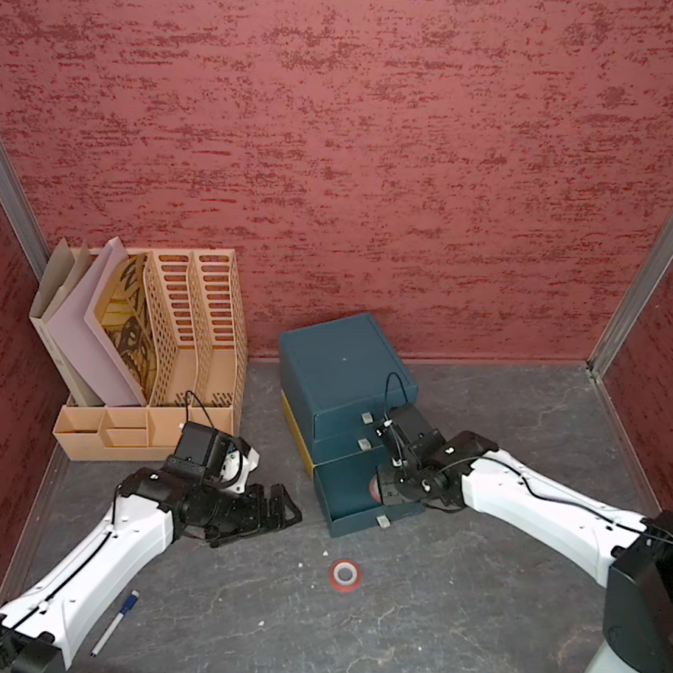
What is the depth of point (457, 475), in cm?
60.2
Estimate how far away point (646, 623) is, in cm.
45.6
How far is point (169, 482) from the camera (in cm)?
60.4
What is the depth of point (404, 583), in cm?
90.7
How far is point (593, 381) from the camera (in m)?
1.247
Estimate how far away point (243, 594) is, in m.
0.894
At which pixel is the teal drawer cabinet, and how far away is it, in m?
(339, 378), 0.904 m
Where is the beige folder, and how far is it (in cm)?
(77, 394), 101.0 cm
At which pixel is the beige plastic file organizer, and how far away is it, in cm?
(187, 371), 119.3 cm
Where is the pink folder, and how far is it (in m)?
(99, 381), 1.007 m
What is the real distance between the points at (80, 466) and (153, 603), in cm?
33.9
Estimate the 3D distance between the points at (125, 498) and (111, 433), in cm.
50.8
